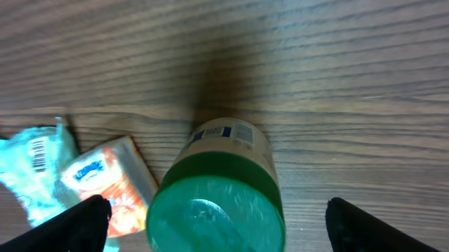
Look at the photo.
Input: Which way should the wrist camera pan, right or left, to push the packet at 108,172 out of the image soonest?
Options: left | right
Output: right
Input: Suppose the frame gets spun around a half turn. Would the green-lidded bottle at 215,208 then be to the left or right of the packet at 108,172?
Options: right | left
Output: left
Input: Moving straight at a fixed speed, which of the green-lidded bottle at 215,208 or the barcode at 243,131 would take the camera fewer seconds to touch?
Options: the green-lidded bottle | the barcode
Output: the green-lidded bottle
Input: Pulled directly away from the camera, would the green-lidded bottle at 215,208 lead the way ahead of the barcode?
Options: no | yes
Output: no
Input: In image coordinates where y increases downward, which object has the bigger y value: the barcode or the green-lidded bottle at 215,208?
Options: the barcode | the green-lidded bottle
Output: the green-lidded bottle
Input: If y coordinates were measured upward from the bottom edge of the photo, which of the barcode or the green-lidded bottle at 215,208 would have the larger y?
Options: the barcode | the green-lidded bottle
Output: the barcode
